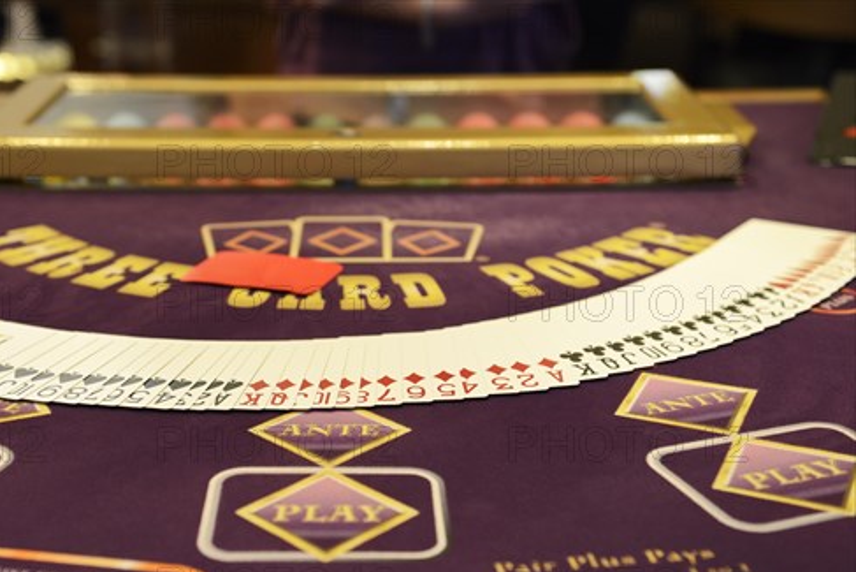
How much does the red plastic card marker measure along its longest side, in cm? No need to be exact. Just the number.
9
